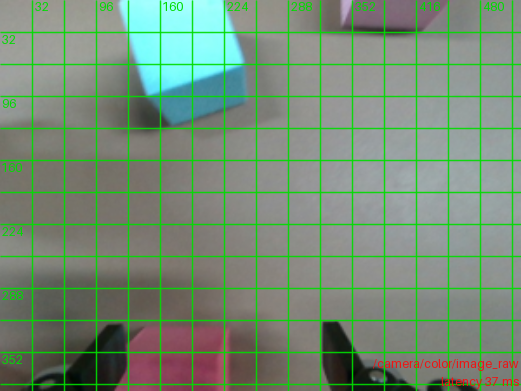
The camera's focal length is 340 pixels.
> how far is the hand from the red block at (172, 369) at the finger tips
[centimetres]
4.2 cm
